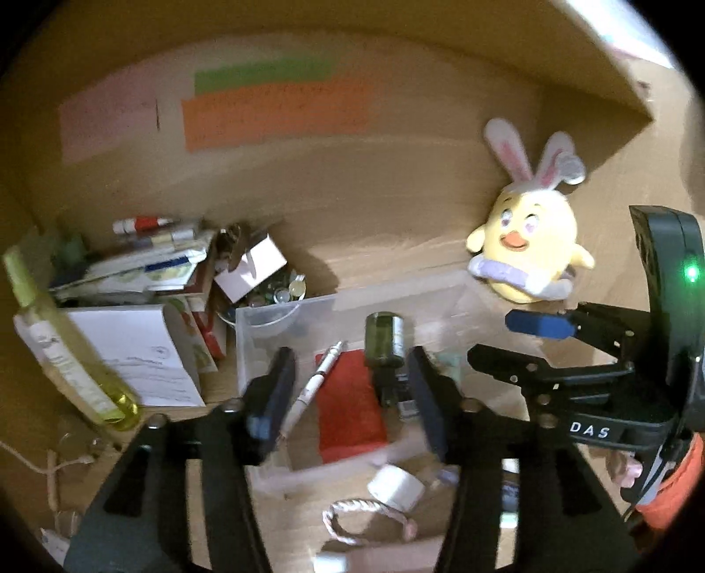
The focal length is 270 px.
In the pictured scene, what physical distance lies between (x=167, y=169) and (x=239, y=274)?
150mm

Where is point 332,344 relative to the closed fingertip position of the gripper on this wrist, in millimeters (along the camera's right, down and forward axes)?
(-23, 31, 171)

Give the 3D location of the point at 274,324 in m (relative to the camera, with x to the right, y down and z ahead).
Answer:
(-0.078, 0.038, 0.260)

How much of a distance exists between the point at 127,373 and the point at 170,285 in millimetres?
117

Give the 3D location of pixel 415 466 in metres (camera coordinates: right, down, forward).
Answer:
(0.056, 0.161, 0.197)

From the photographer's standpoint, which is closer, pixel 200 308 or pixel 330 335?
pixel 200 308

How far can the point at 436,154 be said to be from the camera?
325mm

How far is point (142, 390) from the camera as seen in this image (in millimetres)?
207

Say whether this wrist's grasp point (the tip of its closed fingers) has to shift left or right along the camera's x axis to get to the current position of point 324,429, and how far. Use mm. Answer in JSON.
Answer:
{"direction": "left", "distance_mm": 22}

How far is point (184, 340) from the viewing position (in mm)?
213

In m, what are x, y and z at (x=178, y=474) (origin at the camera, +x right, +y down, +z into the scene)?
(-0.052, 0.057, 0.054)

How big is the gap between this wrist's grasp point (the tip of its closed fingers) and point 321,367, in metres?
0.142

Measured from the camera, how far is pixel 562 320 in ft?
0.497

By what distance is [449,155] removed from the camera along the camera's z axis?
0.330 metres

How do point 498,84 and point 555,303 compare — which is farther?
point 555,303

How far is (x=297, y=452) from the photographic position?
0.676 feet

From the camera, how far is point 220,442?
0.062 metres

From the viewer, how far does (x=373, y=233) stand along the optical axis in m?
0.369

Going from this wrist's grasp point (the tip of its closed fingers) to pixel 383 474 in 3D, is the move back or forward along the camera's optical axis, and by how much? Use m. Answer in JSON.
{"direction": "forward", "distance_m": 0.038}

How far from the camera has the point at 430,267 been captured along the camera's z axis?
1.442ft

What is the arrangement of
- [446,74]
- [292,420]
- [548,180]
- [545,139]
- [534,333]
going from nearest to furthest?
[534,333], [292,420], [446,74], [548,180], [545,139]

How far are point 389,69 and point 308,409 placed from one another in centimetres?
38.0

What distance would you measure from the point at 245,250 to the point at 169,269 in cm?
8.1

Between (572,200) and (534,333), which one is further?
(572,200)

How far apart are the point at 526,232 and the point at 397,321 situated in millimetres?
222

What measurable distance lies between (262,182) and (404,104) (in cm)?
19.5

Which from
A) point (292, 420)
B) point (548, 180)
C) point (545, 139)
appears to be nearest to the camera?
point (292, 420)
